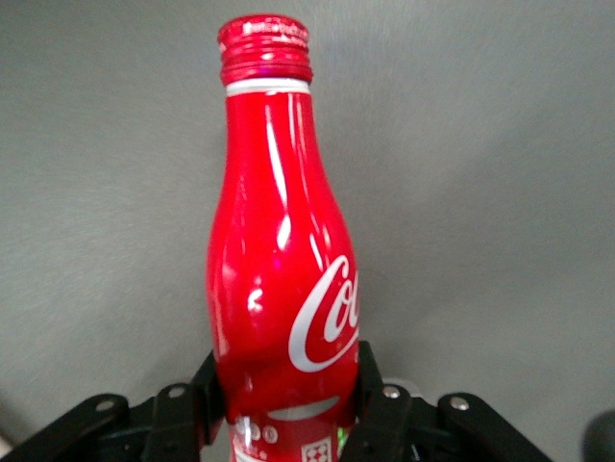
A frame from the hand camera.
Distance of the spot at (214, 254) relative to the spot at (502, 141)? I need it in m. 0.154 m.
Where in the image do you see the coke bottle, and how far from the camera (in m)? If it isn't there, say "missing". (279, 260), 0.100 m
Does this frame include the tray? No.
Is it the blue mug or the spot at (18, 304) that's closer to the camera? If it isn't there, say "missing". missing
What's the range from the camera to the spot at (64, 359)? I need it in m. 0.186 m.
